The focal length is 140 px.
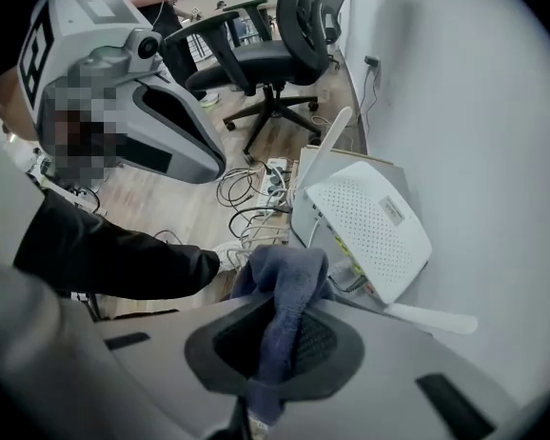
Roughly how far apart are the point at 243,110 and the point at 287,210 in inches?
34.03

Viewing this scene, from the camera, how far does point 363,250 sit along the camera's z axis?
0.495 ft

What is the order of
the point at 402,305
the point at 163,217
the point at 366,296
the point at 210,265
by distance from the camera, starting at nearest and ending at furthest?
the point at 402,305
the point at 366,296
the point at 210,265
the point at 163,217

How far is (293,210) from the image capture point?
217mm

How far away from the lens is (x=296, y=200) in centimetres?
22.2

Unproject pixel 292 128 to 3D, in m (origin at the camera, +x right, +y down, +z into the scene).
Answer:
(0.107, -0.578, 0.812)

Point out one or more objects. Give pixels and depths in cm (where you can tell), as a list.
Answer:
- dark blue cloth (282,279)
- router (371,227): 15.7 cm

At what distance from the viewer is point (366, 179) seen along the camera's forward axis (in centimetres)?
17.8

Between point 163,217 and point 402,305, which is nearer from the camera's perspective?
point 402,305

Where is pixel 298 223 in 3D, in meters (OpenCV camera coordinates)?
(0.034, 0.005, 0.208)

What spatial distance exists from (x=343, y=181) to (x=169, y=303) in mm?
894

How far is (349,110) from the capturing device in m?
0.110

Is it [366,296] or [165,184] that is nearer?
[366,296]

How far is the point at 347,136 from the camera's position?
0.723m

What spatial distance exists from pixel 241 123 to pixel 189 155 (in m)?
1.076

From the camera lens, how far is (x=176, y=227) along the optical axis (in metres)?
0.704

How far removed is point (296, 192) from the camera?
0.744ft

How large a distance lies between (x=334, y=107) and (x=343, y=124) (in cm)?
107.4
